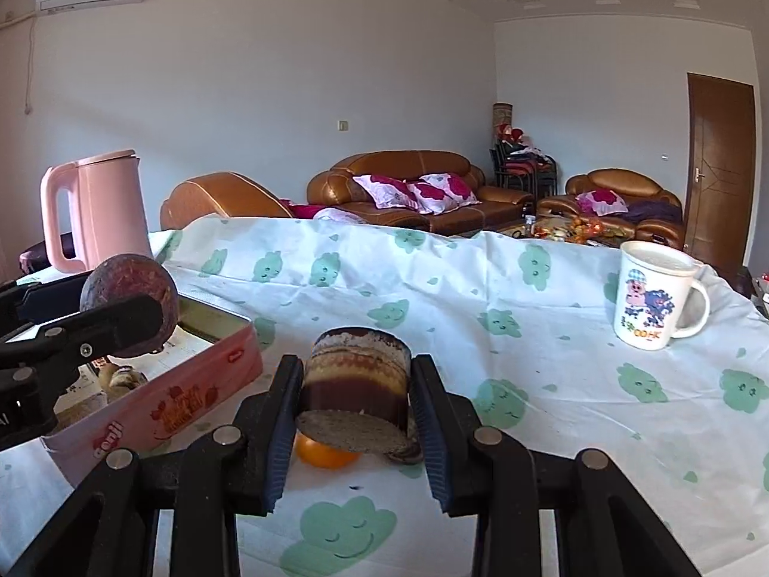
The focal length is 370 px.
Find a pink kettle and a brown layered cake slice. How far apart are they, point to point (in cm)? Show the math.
Pink kettle: at (108, 219), depth ≈ 46.6 cm
Brown layered cake slice: at (354, 400), depth ≈ 9.4 cm
Difference across the image ≈ 39.1 cm
Depth difference = 46.6 − 9.4 = 37.2 cm
Distance = √(difference across the image² + depth difference²) = √(39.1² + 37.2²) = 54.0 cm
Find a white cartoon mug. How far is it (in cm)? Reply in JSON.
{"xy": [655, 283], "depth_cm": 27.0}
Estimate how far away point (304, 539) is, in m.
0.156
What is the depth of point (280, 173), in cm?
279.7
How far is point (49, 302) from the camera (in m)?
0.135
